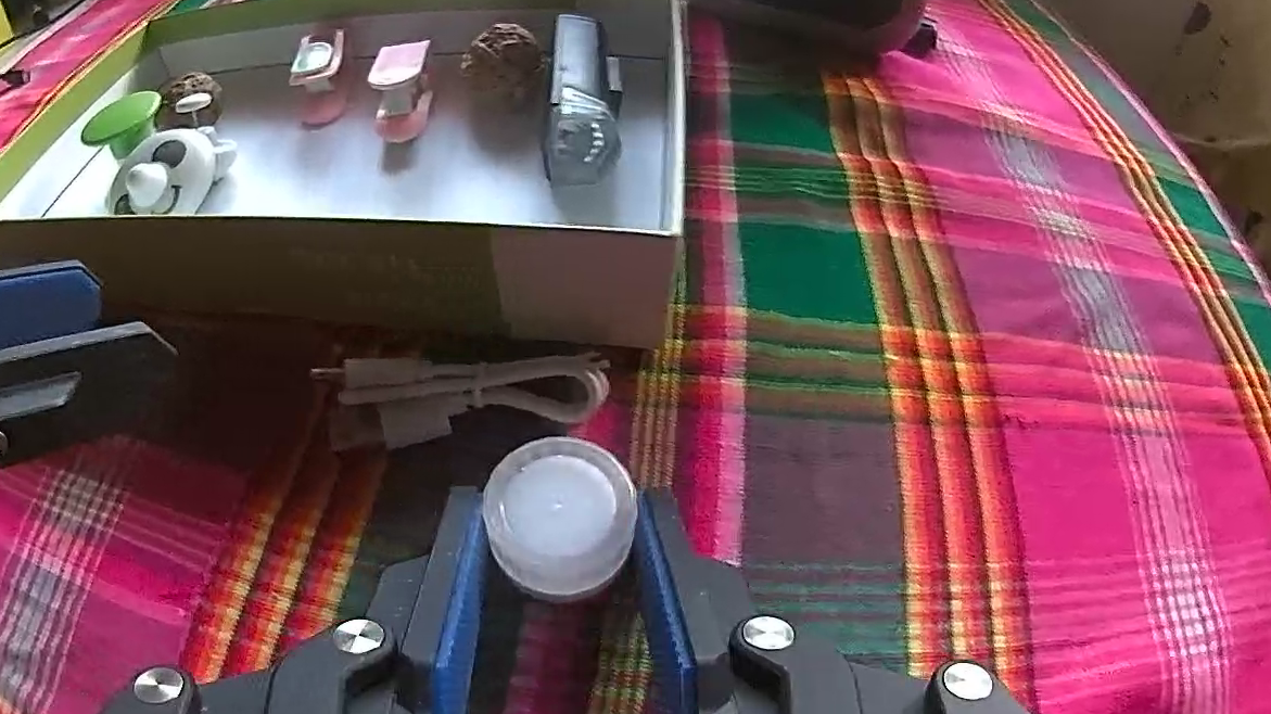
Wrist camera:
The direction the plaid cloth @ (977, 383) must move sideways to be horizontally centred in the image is left.
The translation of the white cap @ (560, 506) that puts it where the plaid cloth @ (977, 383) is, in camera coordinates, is 10.5 cm right, 1.8 cm up and 2.9 cm forward.
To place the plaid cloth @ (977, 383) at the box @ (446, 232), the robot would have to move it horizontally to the left in the image.
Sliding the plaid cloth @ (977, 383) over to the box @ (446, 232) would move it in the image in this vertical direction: up.
